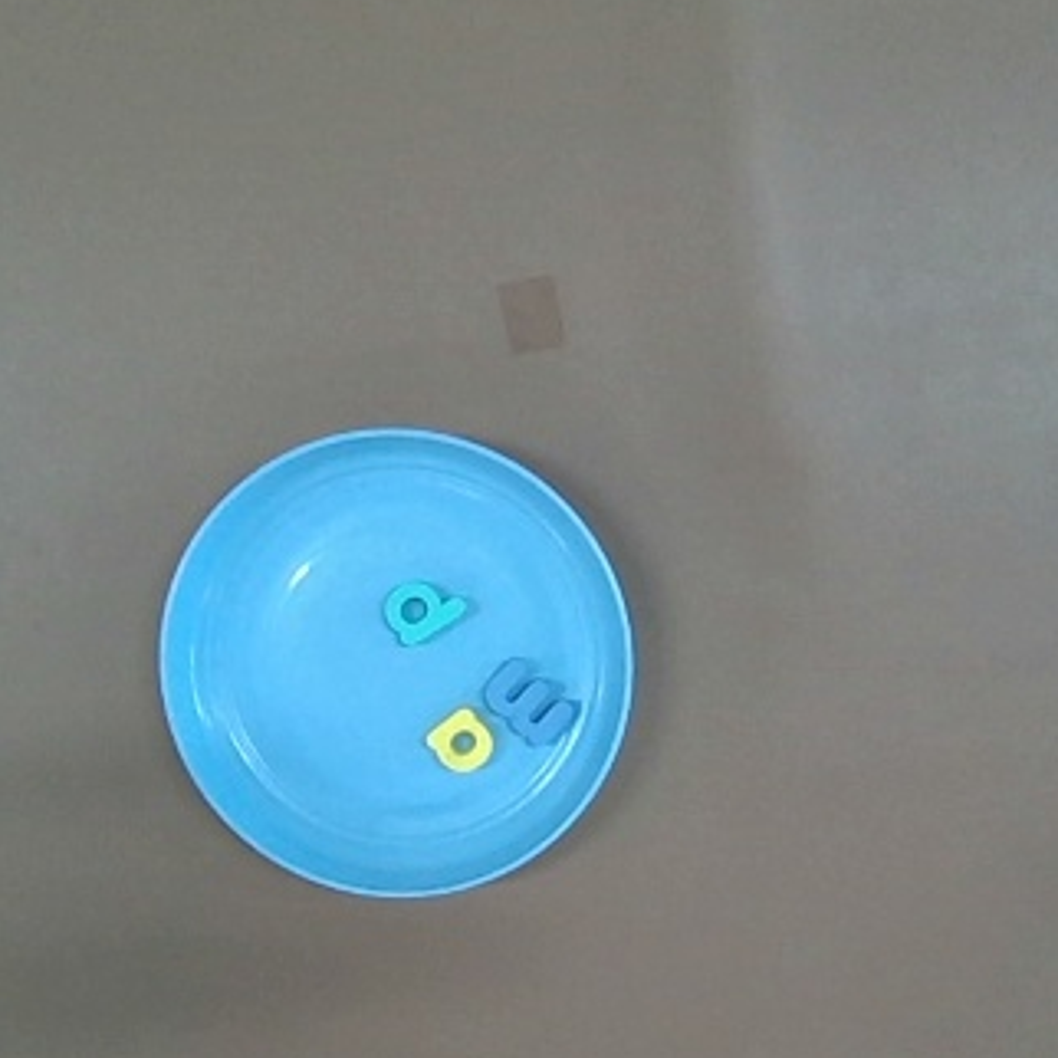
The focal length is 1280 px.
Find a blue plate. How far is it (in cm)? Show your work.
Position in the image: (392, 583)
Edges: (162, 663), (632, 663)
Size in the image = 632 - 162 = 470 px
Actual size: about 19.8 cm
Distance = focal length * actual size / size in the image = 1280 * 19.8 / 470 = 53.9 cm
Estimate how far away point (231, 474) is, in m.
0.55
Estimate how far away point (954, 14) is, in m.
0.52
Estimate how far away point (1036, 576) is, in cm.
55.5
